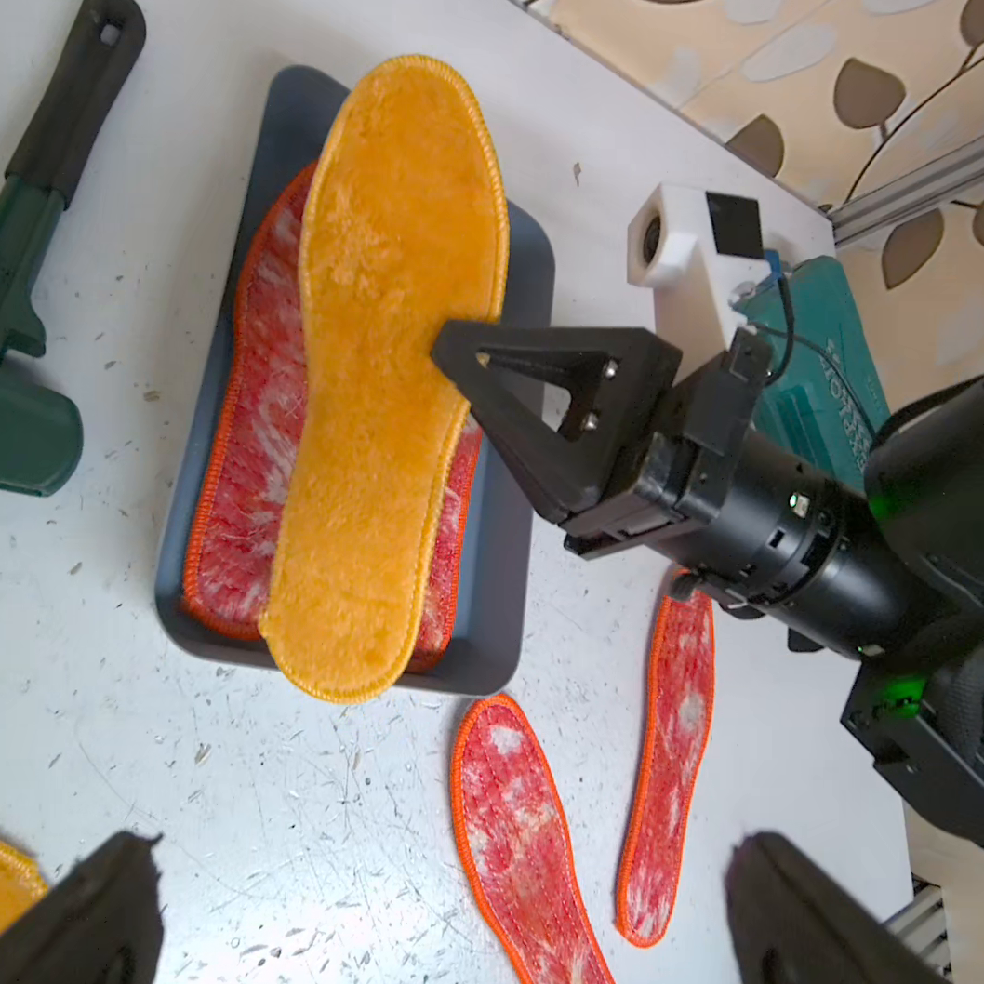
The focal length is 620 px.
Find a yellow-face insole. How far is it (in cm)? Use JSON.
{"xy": [405, 217], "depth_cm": 23.8}
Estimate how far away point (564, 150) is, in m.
0.476
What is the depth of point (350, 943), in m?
0.301
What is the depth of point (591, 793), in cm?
40.5
